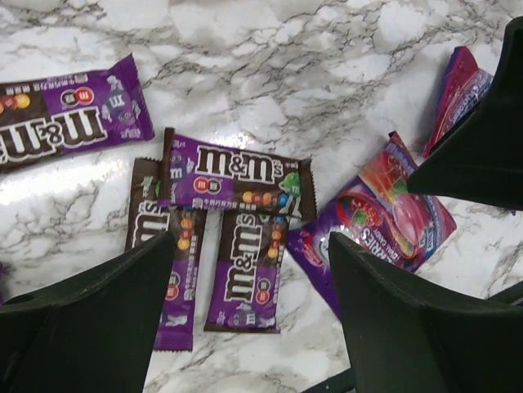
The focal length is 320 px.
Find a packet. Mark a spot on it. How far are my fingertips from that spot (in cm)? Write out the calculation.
Where the fingertips would meet: pixel (249, 240), depth ~ 14.9 cm
Packet: pixel (90, 110), depth ~ 22.0 cm
Ahead = object depth - fingertip depth = 22.0 - 14.9 = 7.1 cm
Right of the fingertips ~ -11.4 cm
Down from the fingertips ~ -8.1 cm
Distance = sqrt(ahead**2 + right**2 + down**2) = sqrt(7.1**2 + (-11.4)**2 + (-8.1)**2) = 15.7 cm
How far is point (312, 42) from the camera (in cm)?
30.0
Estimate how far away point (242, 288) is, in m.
0.261
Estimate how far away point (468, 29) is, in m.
0.374
